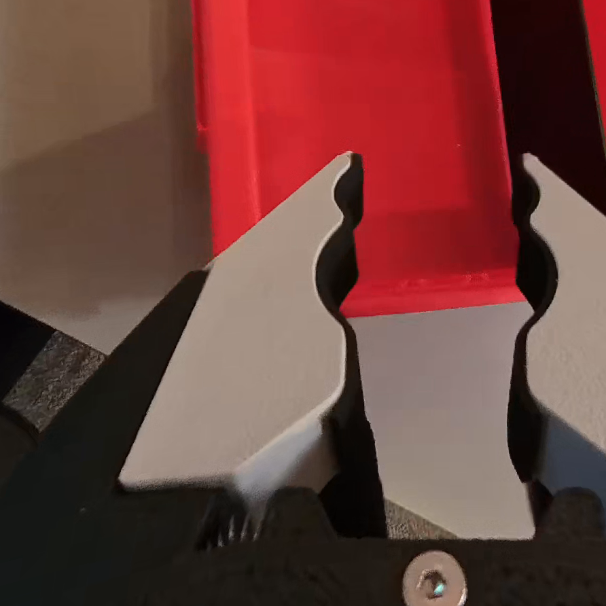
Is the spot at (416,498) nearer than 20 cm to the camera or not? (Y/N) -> N
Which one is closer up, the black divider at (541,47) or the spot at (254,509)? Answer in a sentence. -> I'd say the spot at (254,509).
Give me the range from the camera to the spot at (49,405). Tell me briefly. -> Depth: 89.9 cm.
